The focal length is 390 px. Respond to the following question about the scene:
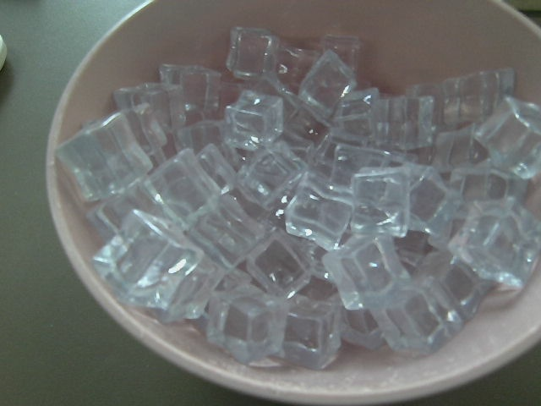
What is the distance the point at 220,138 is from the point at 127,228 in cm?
8.1

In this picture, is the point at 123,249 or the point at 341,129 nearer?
the point at 123,249

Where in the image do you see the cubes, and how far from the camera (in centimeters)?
[287, 212], 17.4 centimeters

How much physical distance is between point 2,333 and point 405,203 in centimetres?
21.8

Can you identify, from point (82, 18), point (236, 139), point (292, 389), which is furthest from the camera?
point (82, 18)

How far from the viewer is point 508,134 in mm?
165

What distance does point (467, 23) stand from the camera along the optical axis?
0.613ft

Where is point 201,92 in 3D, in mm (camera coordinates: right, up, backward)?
(-36, 59, -205)

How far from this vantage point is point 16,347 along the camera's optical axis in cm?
20.8

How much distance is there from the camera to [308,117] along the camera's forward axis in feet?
0.70

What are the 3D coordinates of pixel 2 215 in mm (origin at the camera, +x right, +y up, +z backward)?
(-170, -6, -247)

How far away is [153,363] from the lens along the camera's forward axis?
0.658 ft

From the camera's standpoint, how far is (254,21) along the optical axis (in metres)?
0.21

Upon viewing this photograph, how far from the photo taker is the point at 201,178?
16.6cm

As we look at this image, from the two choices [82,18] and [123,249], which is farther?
[82,18]

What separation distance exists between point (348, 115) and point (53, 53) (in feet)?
0.84

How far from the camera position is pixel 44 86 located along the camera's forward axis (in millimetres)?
301

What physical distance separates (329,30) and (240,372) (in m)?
0.18
